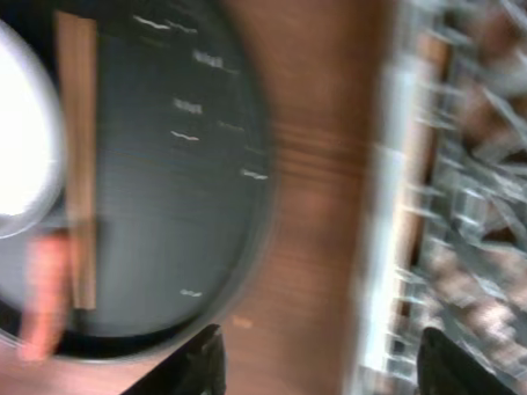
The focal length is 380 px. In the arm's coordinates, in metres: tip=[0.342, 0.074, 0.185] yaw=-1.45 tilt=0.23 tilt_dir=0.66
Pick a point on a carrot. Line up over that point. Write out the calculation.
Carrot: at (48, 294)
Going straight down, the gripper lands at: (347, 194)
Error right in the picture ≈ -0.247 m
Error up in the picture ≈ -0.087 m
Picture right, in the arm's axes = (cos(yaw), sin(yaw)) = (cos(-1.45), sin(-1.45)) = (0.121, -0.993)
Picture up, in the arm's axes = (-sin(yaw), cos(yaw)) = (0.993, 0.121)
Move = error right × picture right + error up × picture up = -0.247 × (0.121, -0.993) + (-0.087) × (0.993, 0.121) = (-0.116, 0.235) m
Goal = tip + move = (0.342, 0.074) + (-0.116, 0.235) = (0.226, 0.309) m
Length of the move = √((-0.116)² + 0.235²) = 0.262 m
Lined up before the move (within 0.02 m)? 0.262 ≥ 0.02, so no
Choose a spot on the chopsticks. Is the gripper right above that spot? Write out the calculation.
Chopsticks: at (77, 174)
Going straight down, the gripper lands at: (347, 194)
Error right in the picture ≈ -0.224 m
Error up in the picture ≈ 0.011 m
Picture right, in the arm's axes = (cos(yaw), sin(yaw)) = (cos(-1.45), sin(-1.45)) = (0.121, -0.993)
Picture up, in the arm's axes = (-sin(yaw), cos(yaw)) = (0.993, 0.121)
Move = error right × picture right + error up × picture up = -0.224 × (0.121, -0.993) + 0.011 × (0.993, 0.121) = (-0.016, 0.224) m
Goal = tip + move = (0.342, 0.074) + (-0.016, 0.224) = (0.326, 0.298) m
Length of the move = √((-0.016)² + 0.224²) = 0.225 m
Lined up (within 0.02 m)? 0.225 ≥ 0.02, so no
